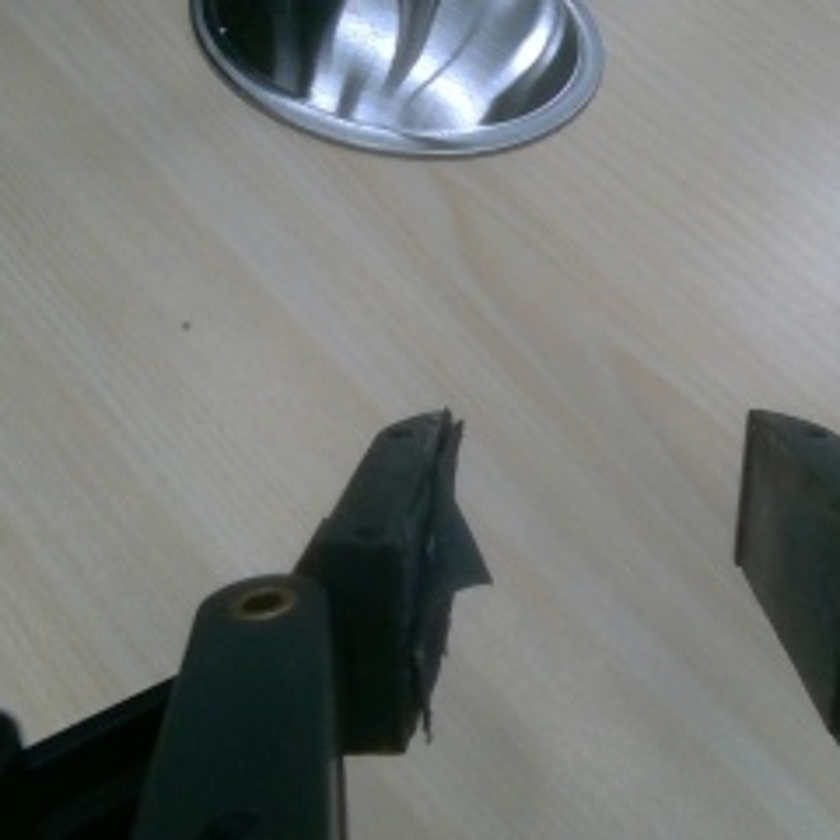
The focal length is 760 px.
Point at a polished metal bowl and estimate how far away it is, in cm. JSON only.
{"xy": [404, 78], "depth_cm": 26.2}
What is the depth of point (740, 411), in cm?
22.4
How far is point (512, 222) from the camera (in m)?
0.243
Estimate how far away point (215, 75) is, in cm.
24.9
